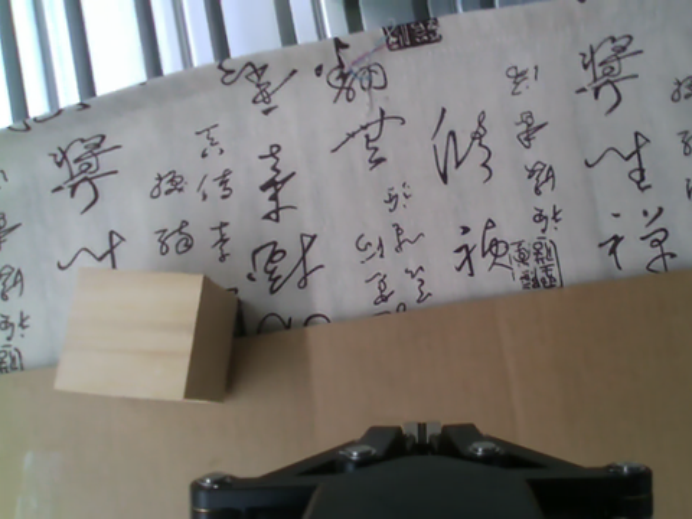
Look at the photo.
### please estimate depth for the block
Give it in cm.
The block has a depth from the camera of 30.5 centimetres.

### Would you say the block is wider than 3 centimetres? (yes/no)
yes

